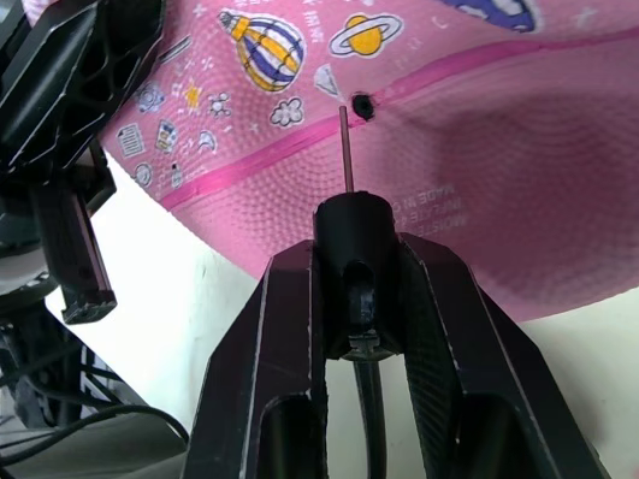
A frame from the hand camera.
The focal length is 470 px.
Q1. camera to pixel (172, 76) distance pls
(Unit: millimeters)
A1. 134 millimeters

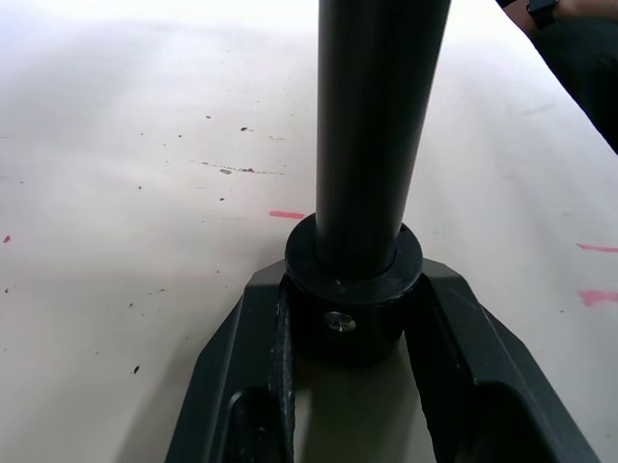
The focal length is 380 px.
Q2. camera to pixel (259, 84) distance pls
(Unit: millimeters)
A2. 194 millimeters

